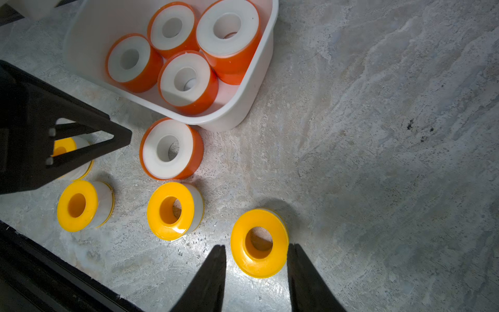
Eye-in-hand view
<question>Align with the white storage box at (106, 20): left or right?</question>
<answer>left</answer>
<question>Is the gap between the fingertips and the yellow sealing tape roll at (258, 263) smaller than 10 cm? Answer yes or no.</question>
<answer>yes</answer>
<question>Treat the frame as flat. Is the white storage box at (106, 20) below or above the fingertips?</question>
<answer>above</answer>
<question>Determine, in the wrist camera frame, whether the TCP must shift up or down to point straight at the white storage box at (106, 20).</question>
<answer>up</answer>
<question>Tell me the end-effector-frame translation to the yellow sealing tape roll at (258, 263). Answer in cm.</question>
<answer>right 0.5 cm, down 7.2 cm, forward 4.2 cm</answer>
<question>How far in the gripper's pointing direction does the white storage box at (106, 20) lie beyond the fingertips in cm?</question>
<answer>23.0 cm</answer>
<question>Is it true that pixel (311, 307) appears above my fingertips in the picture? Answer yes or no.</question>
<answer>no</answer>
